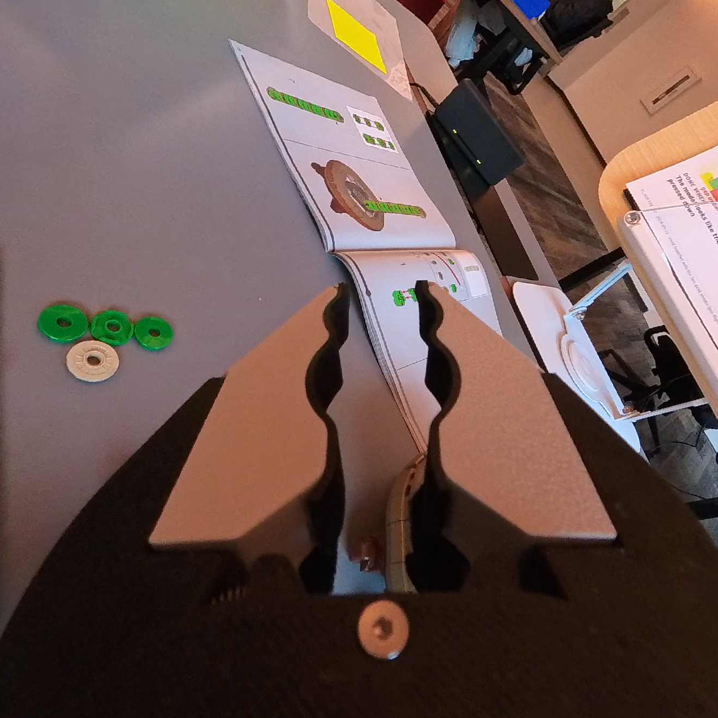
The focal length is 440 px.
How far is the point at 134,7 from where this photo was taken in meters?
0.280

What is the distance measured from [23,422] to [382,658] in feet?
0.539

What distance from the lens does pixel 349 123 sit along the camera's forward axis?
1.300 ft

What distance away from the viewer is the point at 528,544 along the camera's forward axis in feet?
0.209

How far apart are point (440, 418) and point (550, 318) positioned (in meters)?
0.481

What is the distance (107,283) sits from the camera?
0.660 feet

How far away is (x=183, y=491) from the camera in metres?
0.075

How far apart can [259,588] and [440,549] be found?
0.488ft

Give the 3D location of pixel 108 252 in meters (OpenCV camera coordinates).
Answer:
(-0.114, -0.051, 0.207)

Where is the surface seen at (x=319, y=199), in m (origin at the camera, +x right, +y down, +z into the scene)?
(-0.027, -0.119, 0.315)

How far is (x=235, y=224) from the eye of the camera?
10.29 inches

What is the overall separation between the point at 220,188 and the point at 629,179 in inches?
14.58

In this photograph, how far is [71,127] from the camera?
219 mm

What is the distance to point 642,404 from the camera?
2303 millimetres

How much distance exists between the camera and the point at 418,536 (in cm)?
19.2

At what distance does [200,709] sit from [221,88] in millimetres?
350

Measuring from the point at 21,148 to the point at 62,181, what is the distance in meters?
0.020

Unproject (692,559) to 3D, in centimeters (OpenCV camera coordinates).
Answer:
(4.7, 2.8, 6.0)
